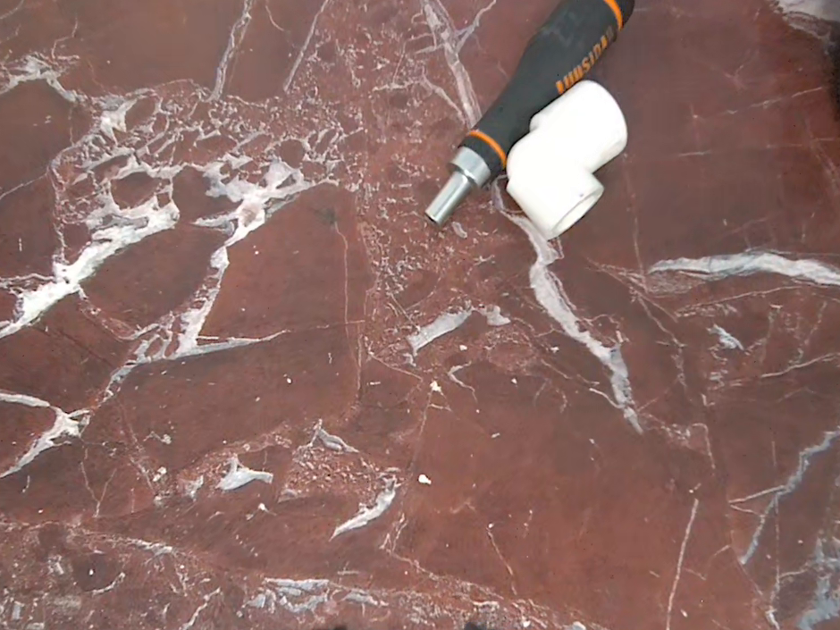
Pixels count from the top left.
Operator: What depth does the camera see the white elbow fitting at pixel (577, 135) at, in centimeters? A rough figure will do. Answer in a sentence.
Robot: The estimated depth of the white elbow fitting at pixel (577, 135) from the camera is 28 cm.
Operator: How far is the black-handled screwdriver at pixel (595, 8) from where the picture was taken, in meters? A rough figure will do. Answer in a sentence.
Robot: The black-handled screwdriver at pixel (595, 8) is at a depth of 0.30 m.
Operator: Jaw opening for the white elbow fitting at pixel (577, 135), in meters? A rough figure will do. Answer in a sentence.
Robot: The span of the white elbow fitting at pixel (577, 135) from edge to edge is 0.06 m.
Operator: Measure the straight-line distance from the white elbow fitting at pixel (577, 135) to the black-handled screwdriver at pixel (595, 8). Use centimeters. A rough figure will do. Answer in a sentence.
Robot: In the real scene, the white elbow fitting at pixel (577, 135) and the black-handled screwdriver at pixel (595, 8) are separated by 7 cm, point to point.
